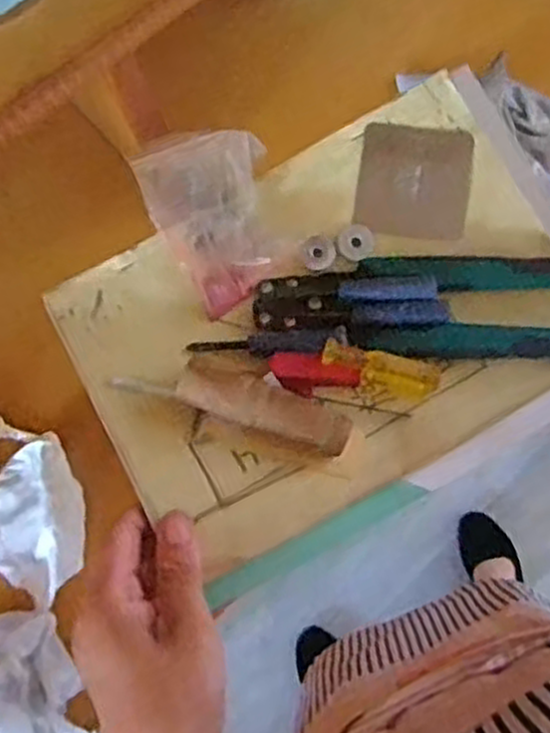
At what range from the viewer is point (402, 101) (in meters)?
0.445

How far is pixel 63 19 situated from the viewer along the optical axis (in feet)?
1.448

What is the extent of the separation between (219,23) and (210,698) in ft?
1.736

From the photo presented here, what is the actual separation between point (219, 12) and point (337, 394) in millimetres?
398

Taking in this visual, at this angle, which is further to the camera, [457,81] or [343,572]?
[343,572]

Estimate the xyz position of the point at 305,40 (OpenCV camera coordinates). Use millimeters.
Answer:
(28, -288, 671)

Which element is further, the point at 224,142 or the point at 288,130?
the point at 288,130

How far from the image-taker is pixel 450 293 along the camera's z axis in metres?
0.429

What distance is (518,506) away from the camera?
4.289ft

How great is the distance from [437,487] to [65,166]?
2.900 feet

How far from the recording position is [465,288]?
0.428 m

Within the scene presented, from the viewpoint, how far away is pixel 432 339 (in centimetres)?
42.9

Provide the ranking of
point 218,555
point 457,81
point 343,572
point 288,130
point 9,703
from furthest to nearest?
point 343,572
point 288,130
point 9,703
point 457,81
point 218,555

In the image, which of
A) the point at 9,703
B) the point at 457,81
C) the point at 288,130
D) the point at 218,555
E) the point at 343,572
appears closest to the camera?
the point at 218,555

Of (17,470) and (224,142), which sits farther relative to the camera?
(17,470)

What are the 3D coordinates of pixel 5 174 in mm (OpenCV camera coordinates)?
(-215, -157, 653)

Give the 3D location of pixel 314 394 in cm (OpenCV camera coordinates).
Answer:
(2.3, 1.5, 42.7)

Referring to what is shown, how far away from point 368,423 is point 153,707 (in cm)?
16.7

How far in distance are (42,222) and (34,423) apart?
0.167 m

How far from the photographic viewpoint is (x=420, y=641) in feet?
2.437

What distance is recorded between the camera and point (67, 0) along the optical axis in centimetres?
44.2

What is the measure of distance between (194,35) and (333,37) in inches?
4.83

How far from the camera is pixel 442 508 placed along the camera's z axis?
1.320 meters
